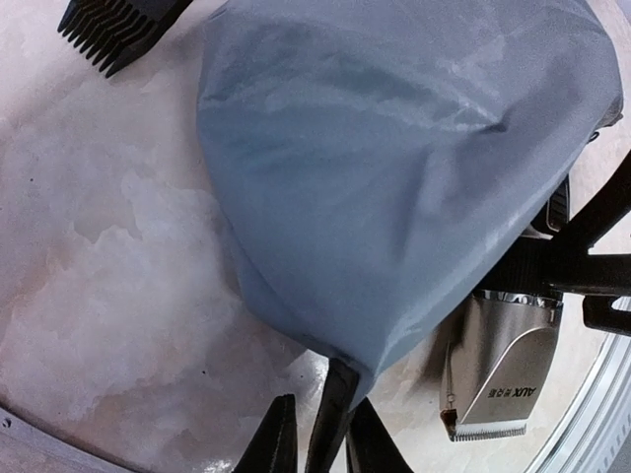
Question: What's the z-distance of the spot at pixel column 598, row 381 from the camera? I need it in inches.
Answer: 6.7 in

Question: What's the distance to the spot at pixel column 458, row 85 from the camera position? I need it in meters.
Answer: 0.117 m

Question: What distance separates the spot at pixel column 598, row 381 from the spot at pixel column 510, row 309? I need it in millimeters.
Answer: 161 mm

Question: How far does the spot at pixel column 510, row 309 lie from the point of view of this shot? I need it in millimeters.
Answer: 106 mm

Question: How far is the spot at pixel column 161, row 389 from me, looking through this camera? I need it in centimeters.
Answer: 10.1 cm

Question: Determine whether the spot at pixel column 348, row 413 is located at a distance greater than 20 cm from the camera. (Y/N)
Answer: N

